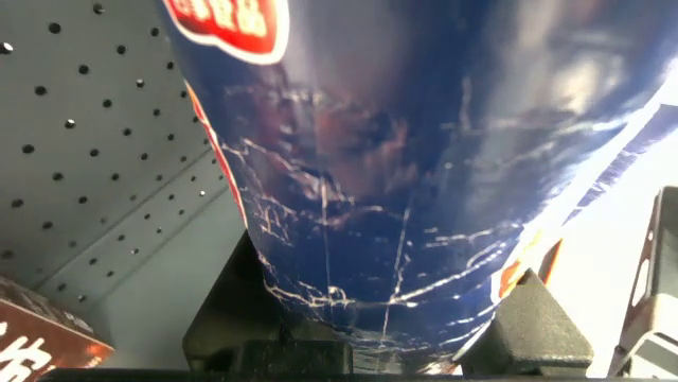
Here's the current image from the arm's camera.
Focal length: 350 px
Prompt: Give me the depth of the spot at pixel (59, 51). (Unit: centimeters) No need to be exact. Number only.
Response: 19

Prompt: Estimate the distance from the camera to the spot at pixel (58, 49). (Unit: centimeters) No need to be exact. Number only.
Response: 19

Prompt: Say whether the spot at pixel (66, 44) is located less than 31cm from the camera that shot this.
Response: Yes

Prompt: Along the viewing direction, how far away is the spot at pixel (157, 114), in centimeters? No need to be exact. Number only.
Response: 26

Prompt: Depth-wise, the spot at pixel (66, 38) or the spot at pixel (534, 300): which comes first?
Response: spot at pixel (534, 300)

Prompt: Estimate the distance from the camera to the spot at pixel (224, 108). (Unit: centimeters) No need to be exact. Number only.
Response: 5

Prompt: Please compute the straight-line distance between the spot at pixel (534, 300) and the spot at pixel (58, 49). (Unit: centimeters) No need to be exact. Number only.
Response: 25

